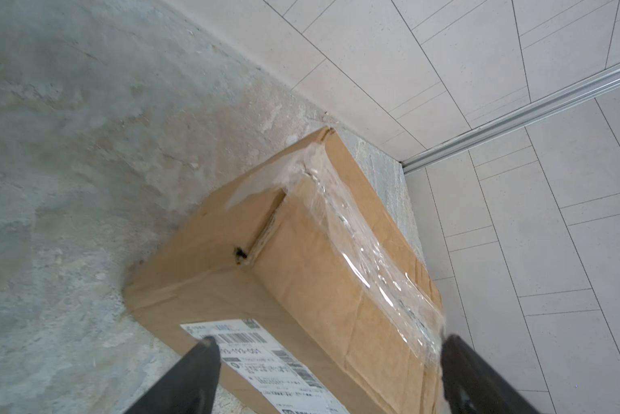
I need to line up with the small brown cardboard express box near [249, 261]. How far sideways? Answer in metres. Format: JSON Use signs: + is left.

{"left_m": 0.033}

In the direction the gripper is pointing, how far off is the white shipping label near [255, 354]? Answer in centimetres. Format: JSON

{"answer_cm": 4.7}

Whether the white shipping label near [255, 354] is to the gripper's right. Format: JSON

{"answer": false}

